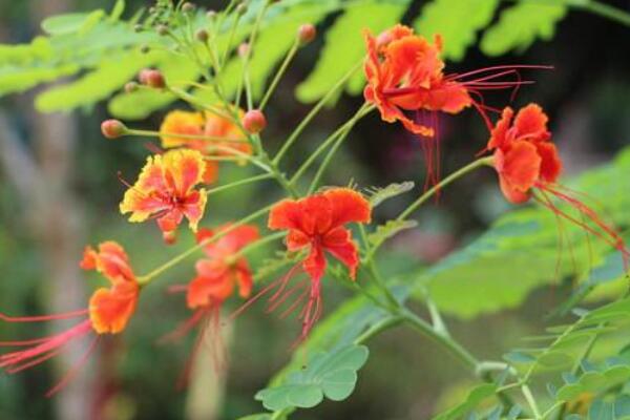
Between the point at (442, 12) and the drooping flower at (539, 169), the one more in the foreground is the drooping flower at (539, 169).
The picture puts the red-orange flower at (425, 80) at a depth of 70.9 cm.
Between the point at (543, 156) and the point at (629, 201), the nearer to the camera turns out to be the point at (543, 156).
From the lens, the small green leaf at (317, 380) is about 70.3 cm away.
distance from the drooping flower at (539, 169) to the small green leaf at (317, 380) is roughly 13.6 cm
From where the picture was taken, the green stem at (198, 247) is about 72.2 cm away.
The point at (528, 127) appears at a camera distance of 72.7 cm.
